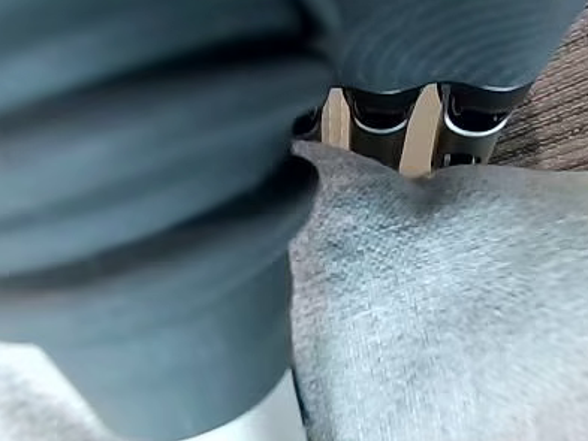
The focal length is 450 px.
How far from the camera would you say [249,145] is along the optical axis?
0.066 metres

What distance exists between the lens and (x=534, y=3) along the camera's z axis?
92mm

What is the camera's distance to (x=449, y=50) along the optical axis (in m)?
0.102

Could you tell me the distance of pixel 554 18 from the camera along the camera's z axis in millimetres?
93

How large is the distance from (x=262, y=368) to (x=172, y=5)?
5.5cm

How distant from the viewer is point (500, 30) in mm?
98

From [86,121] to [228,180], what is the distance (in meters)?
0.018

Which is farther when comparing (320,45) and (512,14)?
(512,14)

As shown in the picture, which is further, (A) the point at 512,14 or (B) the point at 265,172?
(A) the point at 512,14

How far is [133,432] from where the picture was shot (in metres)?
0.073

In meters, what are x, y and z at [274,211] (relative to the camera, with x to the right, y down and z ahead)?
(-0.003, -0.001, 0.069)

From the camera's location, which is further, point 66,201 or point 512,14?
point 512,14

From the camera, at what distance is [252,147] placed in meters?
0.066

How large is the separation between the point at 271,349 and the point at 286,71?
1.78 inches

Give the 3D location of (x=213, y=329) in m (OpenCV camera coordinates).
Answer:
(-0.012, 0.017, 0.069)

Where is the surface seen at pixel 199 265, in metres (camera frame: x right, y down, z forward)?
(-0.012, 0.006, 0.061)

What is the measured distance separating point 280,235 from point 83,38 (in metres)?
0.035

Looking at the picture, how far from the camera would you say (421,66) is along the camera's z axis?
104mm

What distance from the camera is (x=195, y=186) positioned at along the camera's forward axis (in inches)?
2.45

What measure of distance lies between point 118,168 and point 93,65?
0.012m
